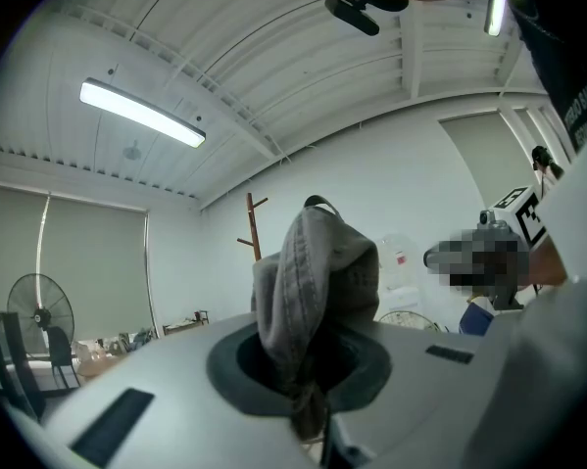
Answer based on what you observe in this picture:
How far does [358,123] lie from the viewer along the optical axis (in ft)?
5.249

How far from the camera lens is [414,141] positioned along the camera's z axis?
4.200ft

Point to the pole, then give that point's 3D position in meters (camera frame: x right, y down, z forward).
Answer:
(253, 225), at (-0.217, -0.048, 0.780)

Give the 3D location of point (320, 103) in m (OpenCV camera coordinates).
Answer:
(0.312, -1.495, 1.342)

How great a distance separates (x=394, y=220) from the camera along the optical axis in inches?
53.05

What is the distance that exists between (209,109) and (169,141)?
2.535ft

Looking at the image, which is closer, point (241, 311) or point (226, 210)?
point (241, 311)

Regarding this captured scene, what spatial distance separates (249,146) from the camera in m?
1.789

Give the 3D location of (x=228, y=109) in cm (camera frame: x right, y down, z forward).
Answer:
(-64.5, -126.0, 114.8)

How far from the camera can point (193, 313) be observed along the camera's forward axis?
2.004m

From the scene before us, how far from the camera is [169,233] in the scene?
2.072 meters

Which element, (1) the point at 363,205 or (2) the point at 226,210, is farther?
(2) the point at 226,210

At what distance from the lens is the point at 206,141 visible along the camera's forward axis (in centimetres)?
148.9

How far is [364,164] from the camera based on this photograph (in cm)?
154.0

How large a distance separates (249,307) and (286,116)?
2.598 meters

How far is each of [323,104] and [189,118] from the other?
1.480 meters

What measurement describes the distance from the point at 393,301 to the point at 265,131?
2282 mm

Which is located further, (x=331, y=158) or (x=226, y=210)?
(x=226, y=210)
